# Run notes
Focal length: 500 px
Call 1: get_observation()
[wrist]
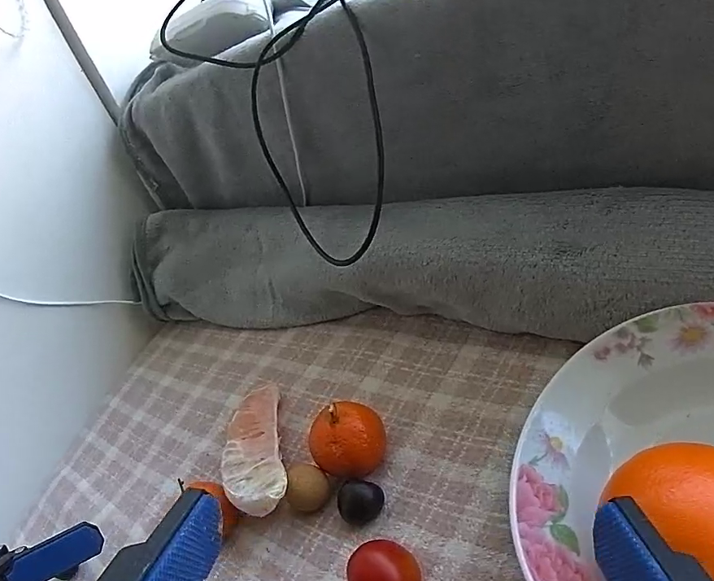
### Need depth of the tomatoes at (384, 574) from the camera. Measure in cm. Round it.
Approx. 18 cm

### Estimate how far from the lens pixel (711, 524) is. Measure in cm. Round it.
Approx. 10 cm

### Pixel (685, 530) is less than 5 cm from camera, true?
No

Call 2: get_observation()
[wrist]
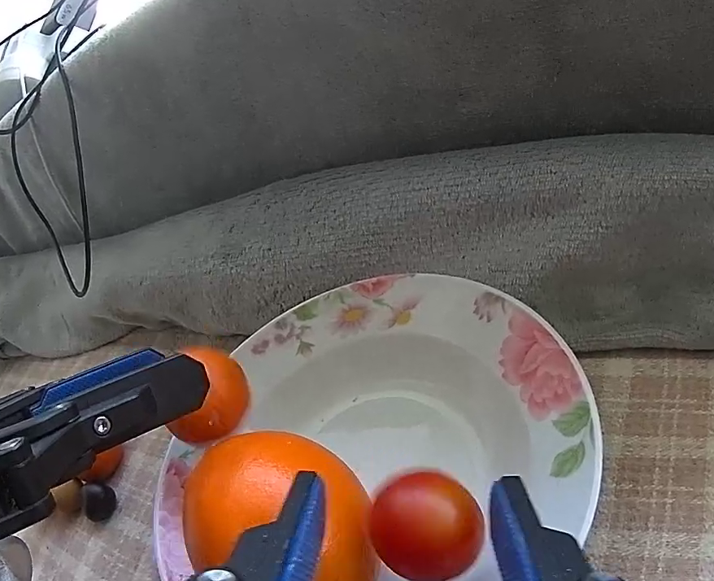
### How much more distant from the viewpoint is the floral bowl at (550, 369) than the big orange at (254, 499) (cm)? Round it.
Approx. 3 cm

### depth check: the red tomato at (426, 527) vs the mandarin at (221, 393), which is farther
The mandarin

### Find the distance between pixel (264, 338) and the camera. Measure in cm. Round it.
Approx. 24 cm

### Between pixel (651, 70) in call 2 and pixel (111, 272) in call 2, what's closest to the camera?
Pixel (651, 70) in call 2

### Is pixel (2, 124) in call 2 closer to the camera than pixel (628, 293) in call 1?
No

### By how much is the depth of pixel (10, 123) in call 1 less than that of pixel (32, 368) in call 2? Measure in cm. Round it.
6 cm

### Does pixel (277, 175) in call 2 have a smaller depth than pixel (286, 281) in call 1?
Yes

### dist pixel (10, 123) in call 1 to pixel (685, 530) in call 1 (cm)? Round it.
Approx. 53 cm

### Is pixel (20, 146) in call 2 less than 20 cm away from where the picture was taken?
No

